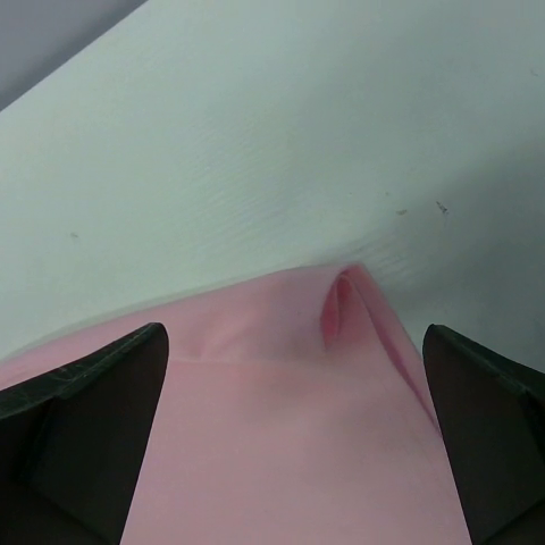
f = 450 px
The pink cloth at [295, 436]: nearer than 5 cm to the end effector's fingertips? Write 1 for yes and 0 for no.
0

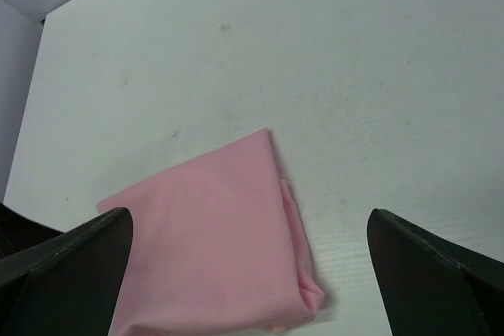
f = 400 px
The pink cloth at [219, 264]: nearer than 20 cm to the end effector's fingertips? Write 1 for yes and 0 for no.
0

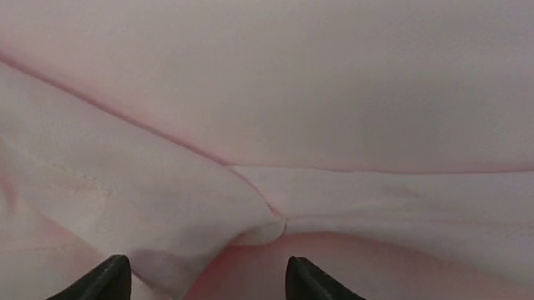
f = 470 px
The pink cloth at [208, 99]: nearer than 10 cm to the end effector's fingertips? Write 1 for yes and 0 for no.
1

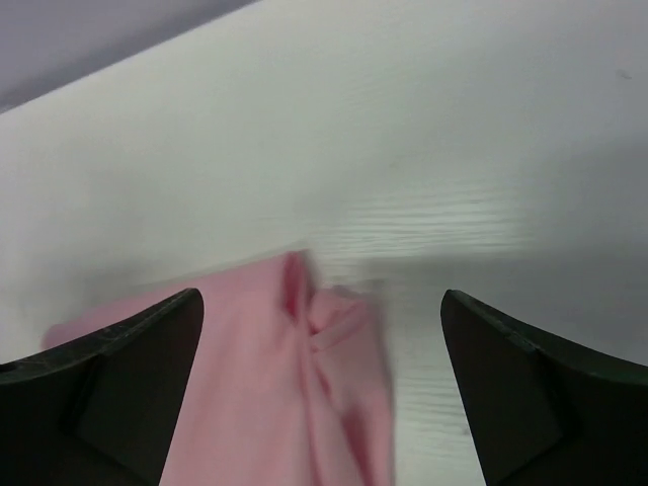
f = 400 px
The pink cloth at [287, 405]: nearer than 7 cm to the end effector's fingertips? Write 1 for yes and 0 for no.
0

